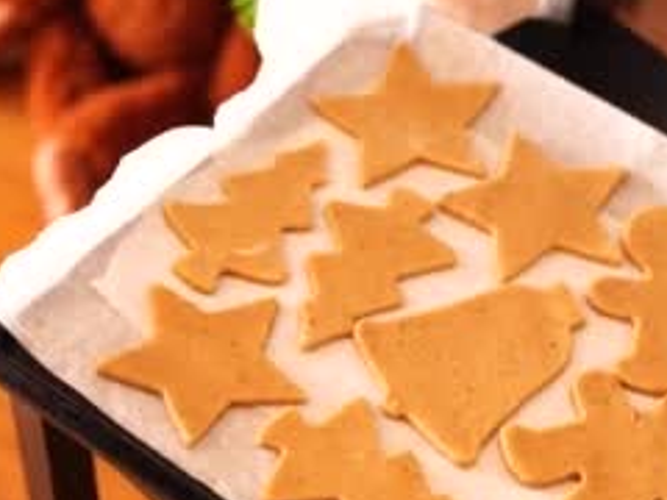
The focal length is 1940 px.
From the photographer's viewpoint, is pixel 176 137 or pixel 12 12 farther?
pixel 12 12

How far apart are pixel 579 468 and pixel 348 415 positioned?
11 centimetres

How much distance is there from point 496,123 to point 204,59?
1.82ft

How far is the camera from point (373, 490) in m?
0.87

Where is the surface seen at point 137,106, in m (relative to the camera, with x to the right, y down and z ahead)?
(-0.15, -0.11, 1.47)

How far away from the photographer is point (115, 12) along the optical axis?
152 centimetres

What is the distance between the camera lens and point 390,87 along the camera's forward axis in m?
1.01

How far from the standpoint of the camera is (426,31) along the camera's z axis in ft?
3.41

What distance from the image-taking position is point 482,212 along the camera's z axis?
0.97m

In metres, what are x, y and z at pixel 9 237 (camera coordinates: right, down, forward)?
(-0.25, -0.01, 1.50)

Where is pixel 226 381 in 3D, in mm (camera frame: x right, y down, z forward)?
(-49, 61, 898)

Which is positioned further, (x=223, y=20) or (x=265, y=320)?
(x=223, y=20)

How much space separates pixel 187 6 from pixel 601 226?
1.99 ft

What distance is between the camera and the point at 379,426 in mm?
898

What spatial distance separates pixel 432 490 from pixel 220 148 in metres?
0.22

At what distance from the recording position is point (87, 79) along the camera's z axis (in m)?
1.53

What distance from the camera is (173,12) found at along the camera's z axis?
1.50 metres

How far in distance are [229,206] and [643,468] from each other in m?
0.24

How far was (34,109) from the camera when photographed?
1.53 m

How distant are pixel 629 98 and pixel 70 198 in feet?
1.74
